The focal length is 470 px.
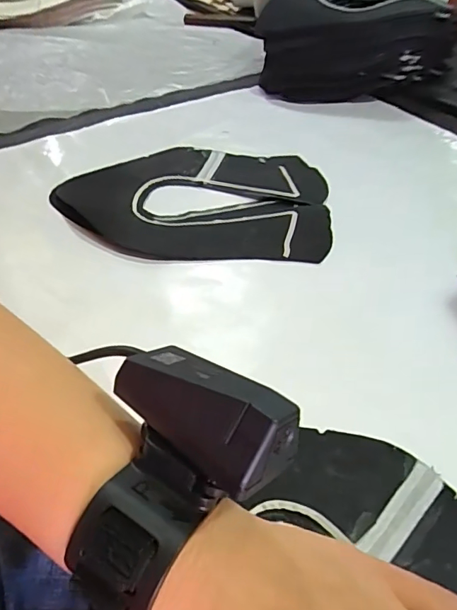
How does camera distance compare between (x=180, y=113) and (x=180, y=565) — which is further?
(x=180, y=113)

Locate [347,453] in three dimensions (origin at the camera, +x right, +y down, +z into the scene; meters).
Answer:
(0.064, 0.080, 0.255)

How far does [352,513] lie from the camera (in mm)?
233

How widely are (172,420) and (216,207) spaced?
278mm

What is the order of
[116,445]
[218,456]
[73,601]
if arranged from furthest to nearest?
[73,601], [116,445], [218,456]

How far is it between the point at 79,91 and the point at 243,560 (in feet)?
1.91

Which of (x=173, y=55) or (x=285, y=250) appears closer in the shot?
(x=285, y=250)

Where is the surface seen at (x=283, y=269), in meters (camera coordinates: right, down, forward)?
(0.042, -0.027, 0.356)

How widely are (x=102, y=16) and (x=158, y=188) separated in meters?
0.58

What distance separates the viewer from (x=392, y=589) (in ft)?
0.57

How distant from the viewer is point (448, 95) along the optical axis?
1.959 ft

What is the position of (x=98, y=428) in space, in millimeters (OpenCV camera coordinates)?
(-49, 46, 175)

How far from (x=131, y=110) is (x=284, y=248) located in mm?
295

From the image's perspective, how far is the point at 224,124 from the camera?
52.3 cm

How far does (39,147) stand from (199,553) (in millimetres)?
455

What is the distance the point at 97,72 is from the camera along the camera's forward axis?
63.9cm

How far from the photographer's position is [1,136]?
1.666 feet

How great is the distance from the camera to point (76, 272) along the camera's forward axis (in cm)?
36.7

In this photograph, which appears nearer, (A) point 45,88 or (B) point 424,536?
(B) point 424,536

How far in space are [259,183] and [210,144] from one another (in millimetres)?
85

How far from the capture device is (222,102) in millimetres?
559

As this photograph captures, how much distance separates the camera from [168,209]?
1.327 ft

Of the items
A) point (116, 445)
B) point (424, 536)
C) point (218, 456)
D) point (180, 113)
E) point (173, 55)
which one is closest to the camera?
point (218, 456)
